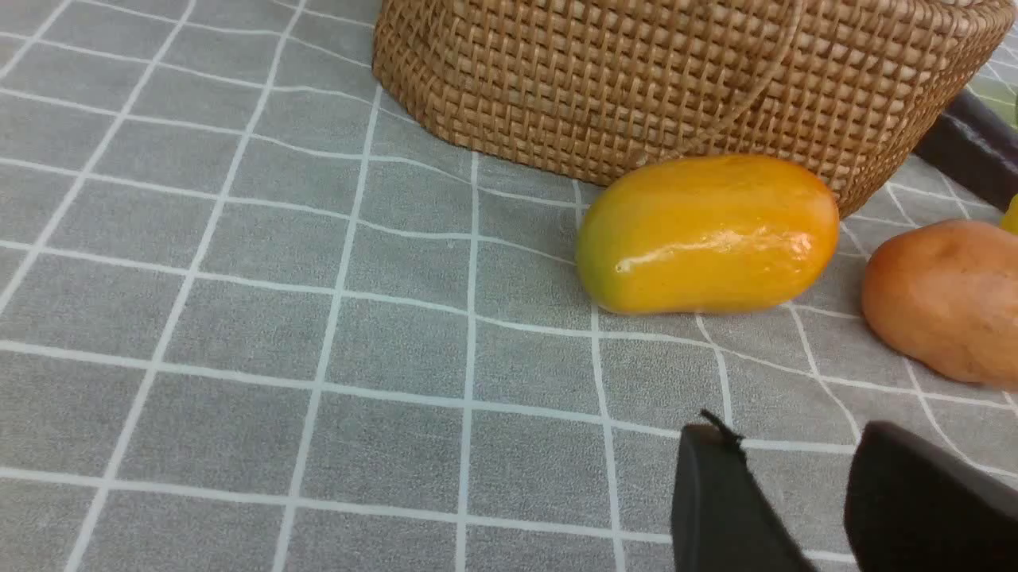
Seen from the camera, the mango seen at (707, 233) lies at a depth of 25 centimetres.
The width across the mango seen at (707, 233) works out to 6 centimetres.
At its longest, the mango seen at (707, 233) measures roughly 10 centimetres.
